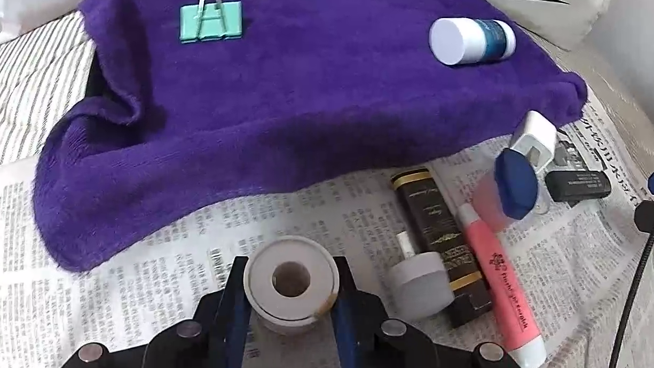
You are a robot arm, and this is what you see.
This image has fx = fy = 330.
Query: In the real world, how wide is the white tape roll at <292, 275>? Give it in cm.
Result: It's about 2.9 centimeters across.
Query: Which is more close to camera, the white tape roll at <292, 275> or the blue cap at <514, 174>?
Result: Going with the white tape roll.
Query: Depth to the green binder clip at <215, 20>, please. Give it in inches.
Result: Roughly 8.0 inches.
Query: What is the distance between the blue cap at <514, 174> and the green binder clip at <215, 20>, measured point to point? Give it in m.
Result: It comes to 0.204 meters.
